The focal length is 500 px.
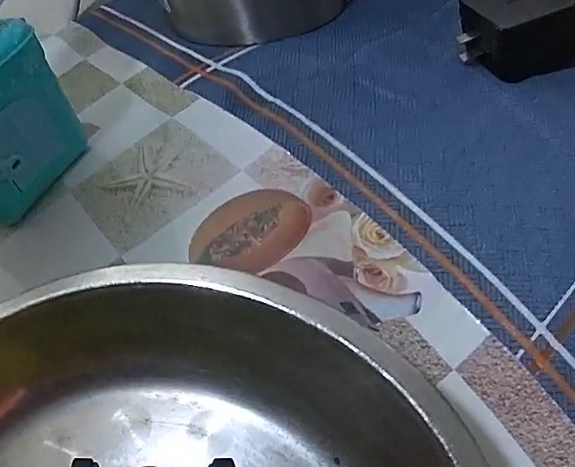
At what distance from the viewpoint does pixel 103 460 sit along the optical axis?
14.9cm

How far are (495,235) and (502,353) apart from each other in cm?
5.1

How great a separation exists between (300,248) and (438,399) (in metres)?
0.088

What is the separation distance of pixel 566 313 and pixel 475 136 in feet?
0.306

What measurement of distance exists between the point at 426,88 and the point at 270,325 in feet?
0.553

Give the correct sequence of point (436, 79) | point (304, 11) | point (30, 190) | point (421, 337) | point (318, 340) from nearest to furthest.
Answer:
1. point (318, 340)
2. point (421, 337)
3. point (30, 190)
4. point (436, 79)
5. point (304, 11)

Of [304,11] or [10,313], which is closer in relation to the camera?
[10,313]

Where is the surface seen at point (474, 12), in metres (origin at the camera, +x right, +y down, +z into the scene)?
(0.108, -0.123, 0.242)

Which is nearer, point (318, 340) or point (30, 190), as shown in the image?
point (318, 340)

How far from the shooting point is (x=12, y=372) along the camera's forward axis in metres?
0.155

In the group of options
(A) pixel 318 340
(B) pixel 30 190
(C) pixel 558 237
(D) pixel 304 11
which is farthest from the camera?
(D) pixel 304 11

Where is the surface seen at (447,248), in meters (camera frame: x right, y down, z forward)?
(0.063, 0.003, 0.189)

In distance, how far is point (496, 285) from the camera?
177 mm

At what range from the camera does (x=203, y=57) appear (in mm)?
295

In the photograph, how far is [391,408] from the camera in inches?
4.96

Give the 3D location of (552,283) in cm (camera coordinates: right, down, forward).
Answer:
(10.5, 1.2, 17.5)

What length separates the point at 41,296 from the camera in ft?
0.506

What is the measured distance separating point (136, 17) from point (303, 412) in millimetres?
323

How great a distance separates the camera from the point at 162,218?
214mm

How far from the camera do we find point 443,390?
0.507 ft

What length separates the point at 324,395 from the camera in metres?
0.141

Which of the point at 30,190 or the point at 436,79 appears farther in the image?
the point at 436,79

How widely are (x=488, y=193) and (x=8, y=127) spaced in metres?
0.213
